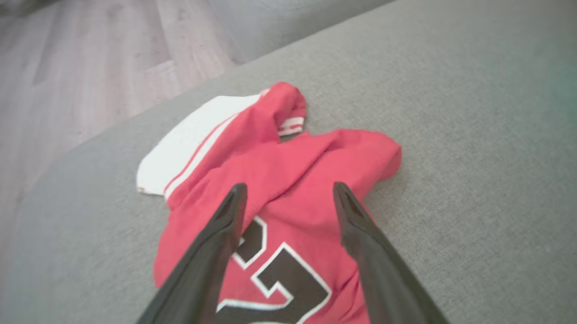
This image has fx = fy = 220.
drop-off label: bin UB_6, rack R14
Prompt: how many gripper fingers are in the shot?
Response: two

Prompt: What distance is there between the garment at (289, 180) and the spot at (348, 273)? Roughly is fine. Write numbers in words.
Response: seven centimetres

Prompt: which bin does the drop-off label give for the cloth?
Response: The label gives bin UB_6.

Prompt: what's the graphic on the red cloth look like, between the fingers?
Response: black blocky shapes with white outlines

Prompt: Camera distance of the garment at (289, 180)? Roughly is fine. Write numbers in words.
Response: sixteen centimetres

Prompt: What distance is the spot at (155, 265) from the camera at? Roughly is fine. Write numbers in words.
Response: sixteen centimetres

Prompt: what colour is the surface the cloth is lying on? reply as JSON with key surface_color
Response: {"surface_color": "grey"}

